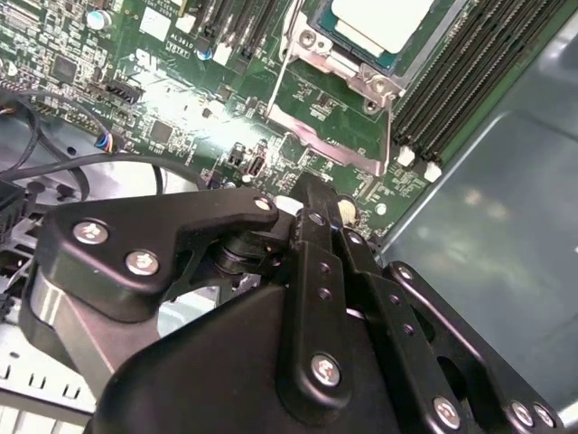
The cpu @ (384, 18) closer than 40 centimeters to the lens? (yes/no)
Answer: Yes
The surface at (353, 105) closer than 10 centimeters to the lens? (yes/no)
Answer: No
The surface at (130, 344) closer than 10 centimeters to the lens? (yes/no)
Answer: Yes
The surface at (348, 112) closer than 37 centimeters to the lens? (yes/no)
Answer: Yes
The surface at (468, 280) closer than 40 centimeters to the lens? (yes/no)
Answer: Yes
The surface at (462, 176) closer than 10 centimeters to the lens? (yes/no)
Answer: No
closer to camera: the surface at (498, 131) or the surface at (60, 244)?
Answer: The surface at (60, 244), I think.
How long would a straight line from the surface at (468, 280) to the cpu @ (384, 18) be?
Answer: They're about 13.7 centimeters apart.
